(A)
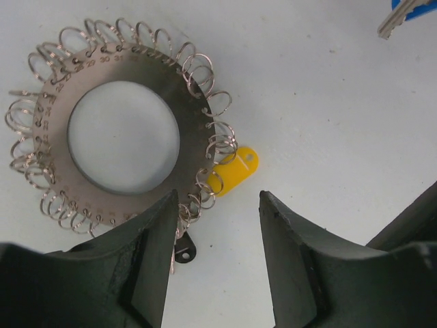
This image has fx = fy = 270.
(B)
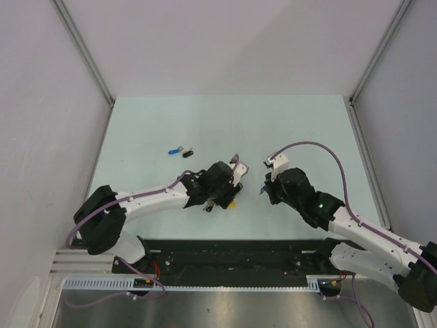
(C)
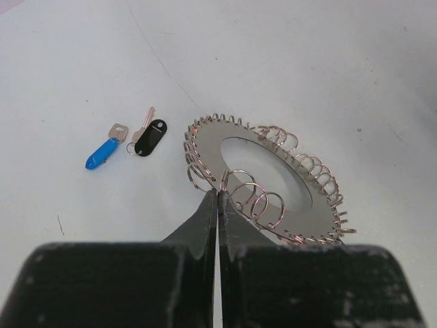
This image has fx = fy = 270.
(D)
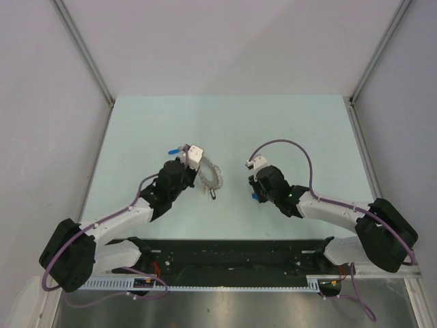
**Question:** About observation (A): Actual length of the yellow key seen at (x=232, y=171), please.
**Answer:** Roughly 1.7 in.

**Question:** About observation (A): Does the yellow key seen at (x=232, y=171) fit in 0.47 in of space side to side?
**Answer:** No.

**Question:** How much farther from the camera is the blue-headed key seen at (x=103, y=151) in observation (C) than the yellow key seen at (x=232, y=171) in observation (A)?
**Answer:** 4.0 in.

